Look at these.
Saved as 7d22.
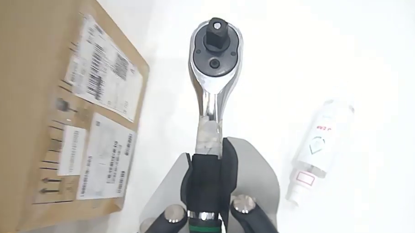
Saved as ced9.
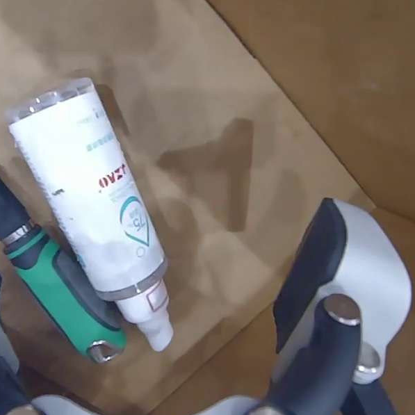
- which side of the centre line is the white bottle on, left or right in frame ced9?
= left
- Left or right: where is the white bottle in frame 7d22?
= right
